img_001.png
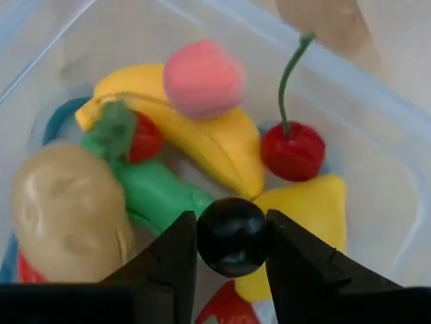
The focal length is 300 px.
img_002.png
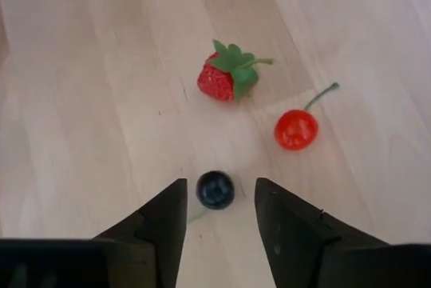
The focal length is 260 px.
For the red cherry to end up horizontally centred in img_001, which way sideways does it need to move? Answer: Left
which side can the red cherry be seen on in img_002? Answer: Right
